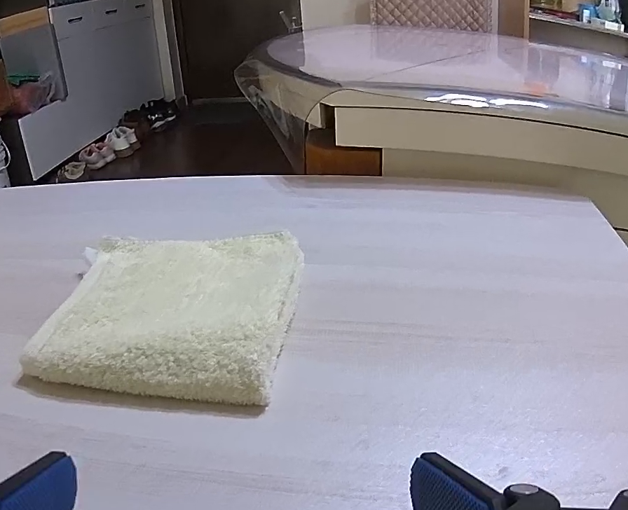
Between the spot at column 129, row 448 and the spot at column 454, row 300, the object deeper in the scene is the spot at column 454, row 300.
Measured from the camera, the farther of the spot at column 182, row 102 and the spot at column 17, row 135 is the spot at column 182, row 102.
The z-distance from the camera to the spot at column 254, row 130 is 9.4ft.
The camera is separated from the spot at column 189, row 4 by 10.4ft.
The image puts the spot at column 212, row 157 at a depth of 8.2ft.
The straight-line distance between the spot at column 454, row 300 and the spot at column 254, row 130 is 8.7ft.
